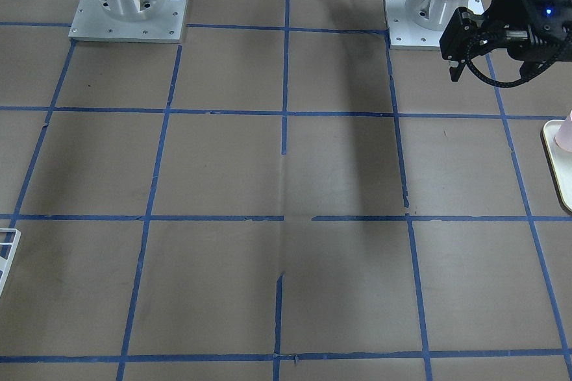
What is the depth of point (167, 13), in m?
1.09
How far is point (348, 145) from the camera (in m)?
0.94
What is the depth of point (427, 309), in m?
0.78
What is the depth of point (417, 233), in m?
0.85
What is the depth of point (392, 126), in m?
0.96
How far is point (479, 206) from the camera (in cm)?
88.2
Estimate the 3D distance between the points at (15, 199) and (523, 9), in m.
0.90
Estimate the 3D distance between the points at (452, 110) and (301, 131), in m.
0.34
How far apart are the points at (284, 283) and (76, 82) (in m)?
0.64
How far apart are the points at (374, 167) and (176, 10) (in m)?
0.61
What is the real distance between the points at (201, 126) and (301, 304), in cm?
41.6
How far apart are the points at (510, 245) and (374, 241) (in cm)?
25.6
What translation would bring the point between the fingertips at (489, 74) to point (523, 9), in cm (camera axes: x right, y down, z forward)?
-1.6, -4.2, -13.2
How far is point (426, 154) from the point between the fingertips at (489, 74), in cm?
37.4
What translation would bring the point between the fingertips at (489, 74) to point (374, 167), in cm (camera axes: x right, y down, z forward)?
-10.7, 13.2, 33.3
